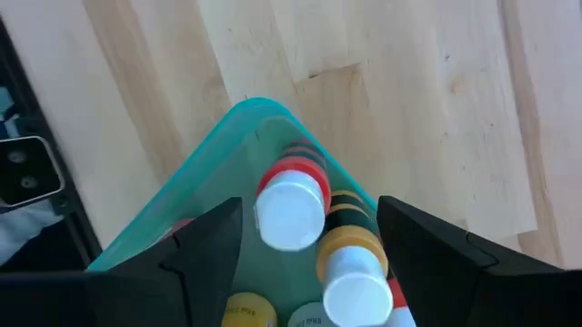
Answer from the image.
pixel (x=157, y=229) observed depth: 20 centimeters.
pixel (x=563, y=173) observed depth: 19 centimeters.
pixel (x=175, y=38) observed depth: 20 centimeters.
pixel (x=113, y=96) observed depth: 21 centimeters.
pixel (x=338, y=299) observed depth: 11 centimeters.
pixel (x=38, y=137) observed depth: 21 centimeters.
depth at pixel (x=282, y=136): 21 centimeters.
pixel (x=38, y=137) to pixel (x=338, y=299) dist: 23 centimeters.
